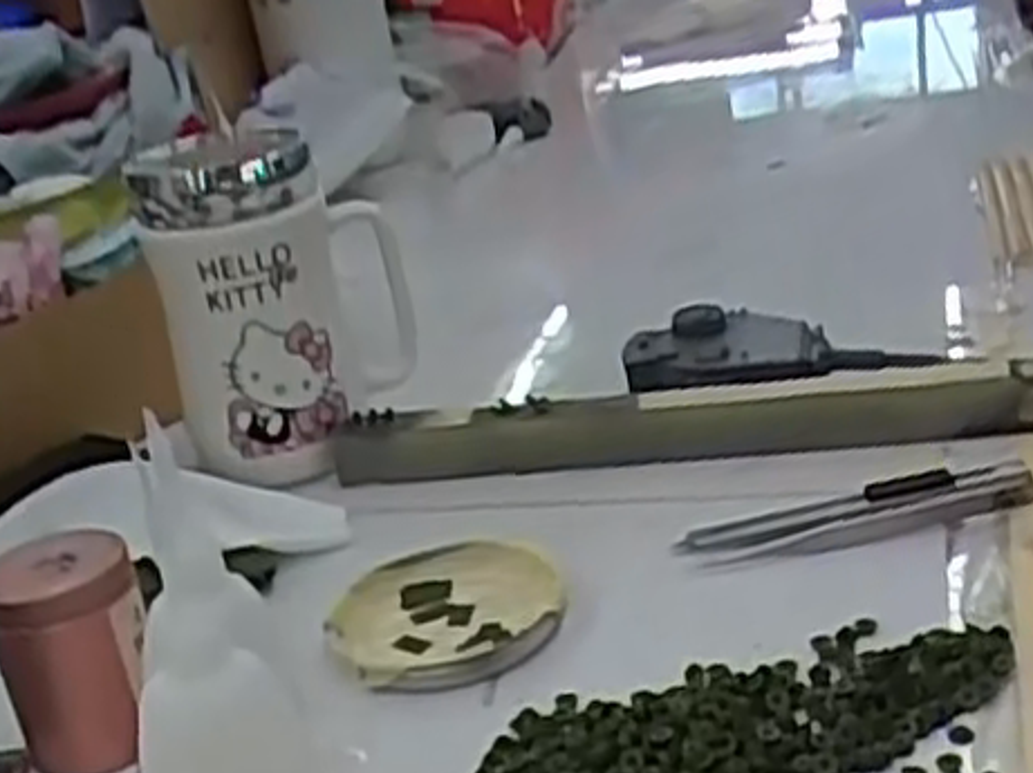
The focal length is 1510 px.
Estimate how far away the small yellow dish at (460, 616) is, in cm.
52.2
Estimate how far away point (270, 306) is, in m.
0.611
